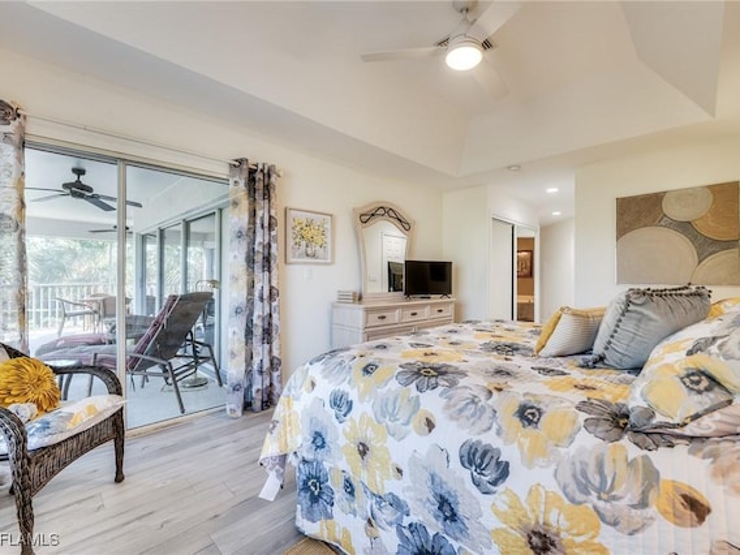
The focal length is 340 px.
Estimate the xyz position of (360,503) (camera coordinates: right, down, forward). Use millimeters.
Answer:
(-34, 858, 1304)

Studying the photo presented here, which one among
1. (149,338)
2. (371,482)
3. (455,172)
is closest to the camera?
(371,482)

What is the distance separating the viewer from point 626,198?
3.30 meters

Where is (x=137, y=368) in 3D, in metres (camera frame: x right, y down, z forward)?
(-1.74, 0.68, 2.67)

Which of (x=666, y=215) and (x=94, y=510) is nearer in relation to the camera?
(x=94, y=510)

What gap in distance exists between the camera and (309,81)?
263 cm

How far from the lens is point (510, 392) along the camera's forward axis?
1.09 m

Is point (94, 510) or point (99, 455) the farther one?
point (99, 455)

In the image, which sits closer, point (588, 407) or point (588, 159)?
point (588, 407)

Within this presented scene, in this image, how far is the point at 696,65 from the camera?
6.87 feet

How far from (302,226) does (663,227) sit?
3.42m

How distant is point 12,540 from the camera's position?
60.9 inches

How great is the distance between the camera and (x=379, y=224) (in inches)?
161

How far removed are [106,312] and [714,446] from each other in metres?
3.22

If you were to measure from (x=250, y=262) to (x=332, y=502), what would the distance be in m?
2.04

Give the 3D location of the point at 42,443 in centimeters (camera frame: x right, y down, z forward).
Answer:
(-136, 69, 149)

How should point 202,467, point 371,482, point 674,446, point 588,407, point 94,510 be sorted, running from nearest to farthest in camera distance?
point 674,446
point 588,407
point 371,482
point 94,510
point 202,467

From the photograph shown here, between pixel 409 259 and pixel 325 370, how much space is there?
3019 mm

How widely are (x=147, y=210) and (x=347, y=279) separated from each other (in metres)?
1.91

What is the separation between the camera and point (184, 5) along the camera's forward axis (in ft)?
6.61

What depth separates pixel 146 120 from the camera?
2.51 m

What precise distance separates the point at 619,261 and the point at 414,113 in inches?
99.1

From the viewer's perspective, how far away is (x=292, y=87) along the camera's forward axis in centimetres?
257
